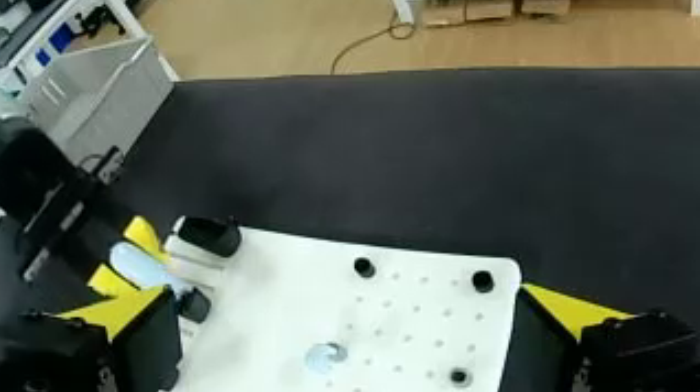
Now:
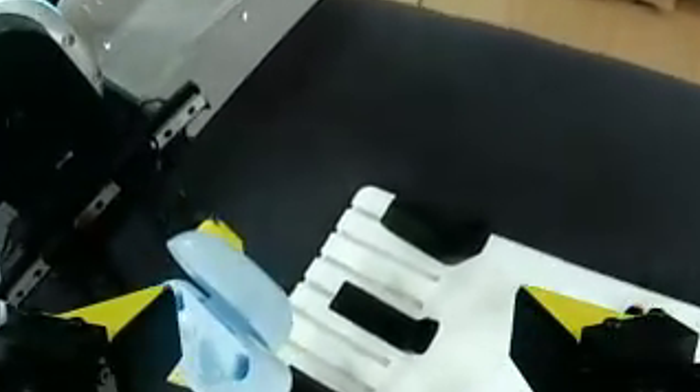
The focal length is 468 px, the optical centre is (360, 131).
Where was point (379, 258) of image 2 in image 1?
[188, 264]
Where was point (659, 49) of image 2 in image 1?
[561, 54]
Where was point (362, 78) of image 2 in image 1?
[191, 143]
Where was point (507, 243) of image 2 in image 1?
[270, 235]
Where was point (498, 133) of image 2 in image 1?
[275, 157]
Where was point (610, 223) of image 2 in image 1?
[355, 203]
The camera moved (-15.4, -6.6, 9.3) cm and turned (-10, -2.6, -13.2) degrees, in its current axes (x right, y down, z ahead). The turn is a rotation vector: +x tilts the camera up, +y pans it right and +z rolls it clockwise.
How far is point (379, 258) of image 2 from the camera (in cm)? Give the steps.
In image 1: (188, 264)
Lens distortion: too large to triangulate
Depth by eye ≈ 28.6 cm
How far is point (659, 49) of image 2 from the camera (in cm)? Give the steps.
In image 1: (561, 54)
Lens distortion: too large to triangulate
Depth by eye ≈ 123.2 cm
